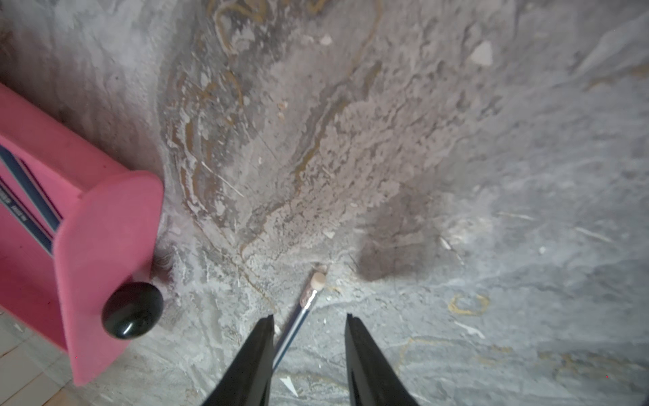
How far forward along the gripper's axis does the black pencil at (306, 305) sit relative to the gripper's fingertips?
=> 1.0 inches
